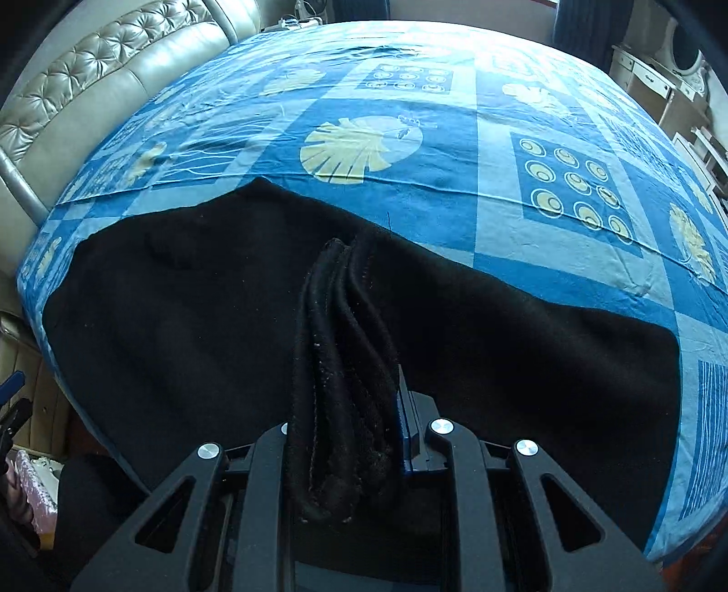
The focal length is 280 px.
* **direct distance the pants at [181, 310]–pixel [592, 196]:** 0.372 metres
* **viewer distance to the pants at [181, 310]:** 0.155 metres
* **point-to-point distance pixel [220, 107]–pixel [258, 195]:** 0.396 metres
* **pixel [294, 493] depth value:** 0.059 metres
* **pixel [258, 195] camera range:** 0.195 metres
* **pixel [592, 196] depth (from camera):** 0.199 metres
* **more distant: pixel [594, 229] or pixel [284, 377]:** Pixel [594, 229]
